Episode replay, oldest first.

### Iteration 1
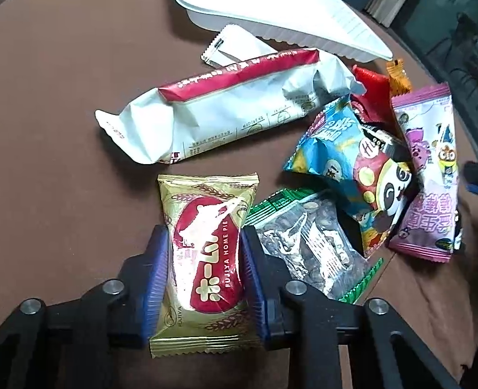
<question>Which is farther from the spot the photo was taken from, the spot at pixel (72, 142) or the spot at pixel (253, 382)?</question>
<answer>That's the spot at pixel (72, 142).</answer>
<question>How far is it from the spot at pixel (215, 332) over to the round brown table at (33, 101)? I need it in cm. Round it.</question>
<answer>Somewhere around 19 cm.</answer>
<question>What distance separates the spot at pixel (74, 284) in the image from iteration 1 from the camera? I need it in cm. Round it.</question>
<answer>That's 12 cm.</answer>
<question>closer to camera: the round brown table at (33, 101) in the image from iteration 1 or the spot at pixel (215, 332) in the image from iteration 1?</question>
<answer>The closer one is the spot at pixel (215, 332) in the image from iteration 1.</answer>

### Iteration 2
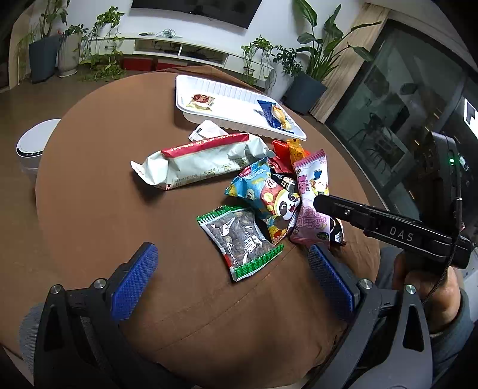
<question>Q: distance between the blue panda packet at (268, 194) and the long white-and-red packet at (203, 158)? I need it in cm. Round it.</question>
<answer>Best guess: 9 cm.</answer>
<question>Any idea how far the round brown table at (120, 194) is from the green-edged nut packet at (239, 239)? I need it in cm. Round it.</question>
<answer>About 14 cm, straight-line.</answer>
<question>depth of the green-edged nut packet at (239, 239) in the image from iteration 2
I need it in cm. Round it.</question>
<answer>That's 19 cm.</answer>
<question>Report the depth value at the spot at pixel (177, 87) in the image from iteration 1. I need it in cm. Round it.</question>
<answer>I'd say 14 cm.</answer>
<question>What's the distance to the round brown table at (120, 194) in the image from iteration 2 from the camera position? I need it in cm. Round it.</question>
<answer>18 cm or so.</answer>
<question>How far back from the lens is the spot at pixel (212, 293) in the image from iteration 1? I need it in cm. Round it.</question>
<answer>Depth: 11 cm.</answer>
